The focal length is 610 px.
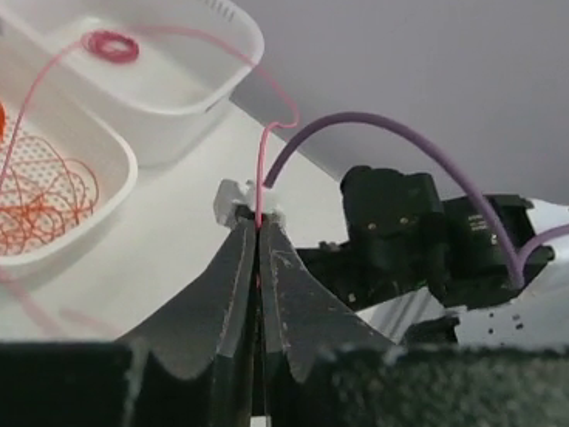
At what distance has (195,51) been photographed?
3.152ft

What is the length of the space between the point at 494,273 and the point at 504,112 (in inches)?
18.37

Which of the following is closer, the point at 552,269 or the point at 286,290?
the point at 286,290

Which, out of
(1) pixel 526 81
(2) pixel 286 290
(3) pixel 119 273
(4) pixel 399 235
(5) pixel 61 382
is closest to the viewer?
(5) pixel 61 382

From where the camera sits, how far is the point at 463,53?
82.1 cm

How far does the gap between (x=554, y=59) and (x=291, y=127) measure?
0.41 metres

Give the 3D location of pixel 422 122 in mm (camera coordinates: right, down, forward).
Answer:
(208, -137, 913)

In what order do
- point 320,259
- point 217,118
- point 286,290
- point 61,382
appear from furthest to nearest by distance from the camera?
point 217,118 > point 320,259 > point 286,290 > point 61,382

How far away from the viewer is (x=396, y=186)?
0.45m

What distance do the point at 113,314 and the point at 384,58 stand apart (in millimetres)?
518

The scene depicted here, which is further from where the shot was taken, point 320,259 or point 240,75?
point 240,75

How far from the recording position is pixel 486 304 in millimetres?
460

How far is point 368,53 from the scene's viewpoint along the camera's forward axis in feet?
2.92

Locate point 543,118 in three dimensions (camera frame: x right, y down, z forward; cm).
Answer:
(34.9, -12.9, 81.8)

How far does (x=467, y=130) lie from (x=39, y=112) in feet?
1.99

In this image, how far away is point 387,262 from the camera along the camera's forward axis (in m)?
0.45

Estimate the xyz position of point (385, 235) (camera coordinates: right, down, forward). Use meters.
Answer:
(0.072, 0.015, 0.439)

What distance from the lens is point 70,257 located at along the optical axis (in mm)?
734

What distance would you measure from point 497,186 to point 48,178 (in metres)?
0.64

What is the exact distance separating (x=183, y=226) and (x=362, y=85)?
351 millimetres

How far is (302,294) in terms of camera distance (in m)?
0.10

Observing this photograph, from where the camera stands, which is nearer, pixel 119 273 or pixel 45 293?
pixel 45 293

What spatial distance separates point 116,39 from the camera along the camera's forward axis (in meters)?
0.97
